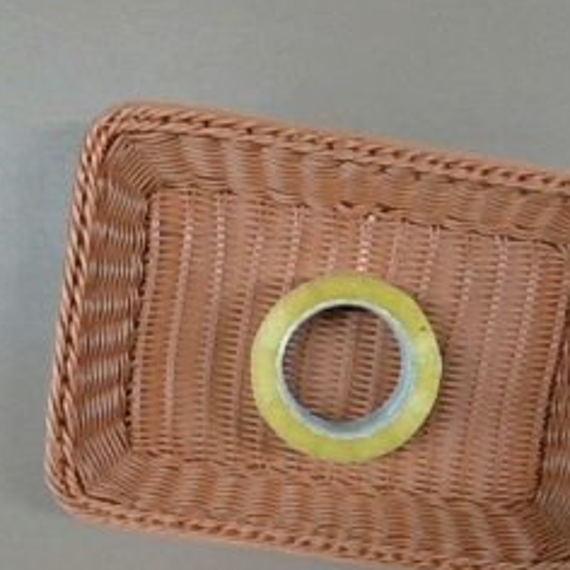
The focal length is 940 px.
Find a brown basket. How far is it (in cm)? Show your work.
Position in the image: (208, 211)
Edge pixels: (320, 552), (382, 141)
Span in pixels = √((382 - 320)² + (552 - 141)²) = 416 px
True span ≈ 24.2 cm
Depth = focal length × true span / span in pixels = 940 × 24.2 / 416 = 54.7 cm
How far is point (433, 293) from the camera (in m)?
0.600
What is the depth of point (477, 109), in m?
0.588
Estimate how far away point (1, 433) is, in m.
0.600
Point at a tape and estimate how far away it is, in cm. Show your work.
Position in the image: (370, 435)
Edge pixels: (252, 367), (440, 367)
Span in pixels = 440 - 252 = 188 px
True span ≈ 11.3 cm
Depth = focal length × true span / span in pixels = 940 × 11.3 / 188 = 56.5 cm
